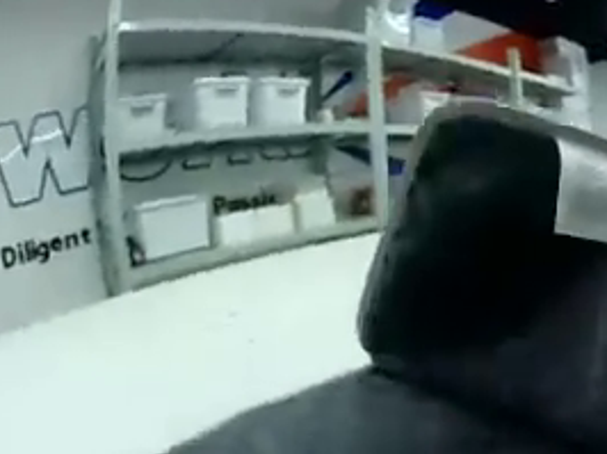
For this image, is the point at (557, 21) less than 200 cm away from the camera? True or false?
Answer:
false
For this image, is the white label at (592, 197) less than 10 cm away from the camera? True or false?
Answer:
false
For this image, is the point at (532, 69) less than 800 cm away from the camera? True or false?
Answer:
true
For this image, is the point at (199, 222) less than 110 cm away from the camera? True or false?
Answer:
false
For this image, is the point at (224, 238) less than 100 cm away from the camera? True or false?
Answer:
false
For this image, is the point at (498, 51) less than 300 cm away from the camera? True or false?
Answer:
false
